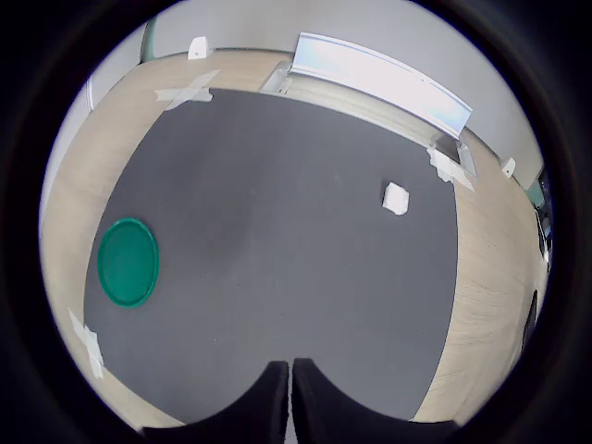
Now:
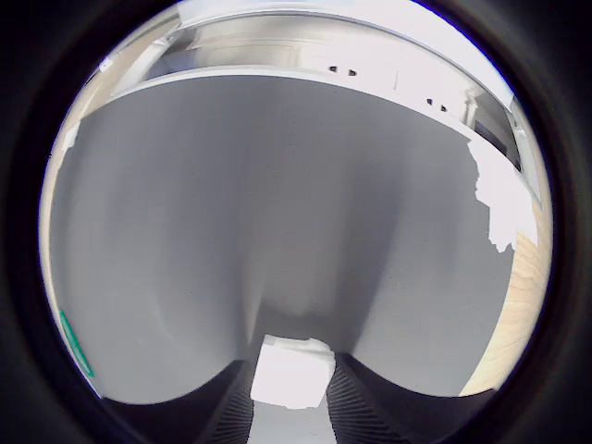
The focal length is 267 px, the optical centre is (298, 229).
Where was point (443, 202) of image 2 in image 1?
[419, 162]
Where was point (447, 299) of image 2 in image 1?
[428, 187]
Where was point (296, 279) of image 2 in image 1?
[387, 171]
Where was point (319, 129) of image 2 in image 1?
[385, 139]
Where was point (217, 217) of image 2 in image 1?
[364, 153]
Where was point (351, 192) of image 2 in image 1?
[396, 155]
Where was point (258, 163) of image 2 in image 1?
[372, 143]
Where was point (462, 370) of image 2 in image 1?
[449, 223]
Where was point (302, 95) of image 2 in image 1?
[378, 129]
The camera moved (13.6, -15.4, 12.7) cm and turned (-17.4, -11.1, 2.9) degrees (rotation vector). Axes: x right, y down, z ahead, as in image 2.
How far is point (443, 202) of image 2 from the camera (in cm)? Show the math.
In image 1: (419, 162)
Lens distortion: too large to triangulate
Depth by eye ≈ 7.8 cm
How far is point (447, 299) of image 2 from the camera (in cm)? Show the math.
In image 1: (428, 187)
Lens distortion: too large to triangulate
Depth by eye ≈ 7.6 cm
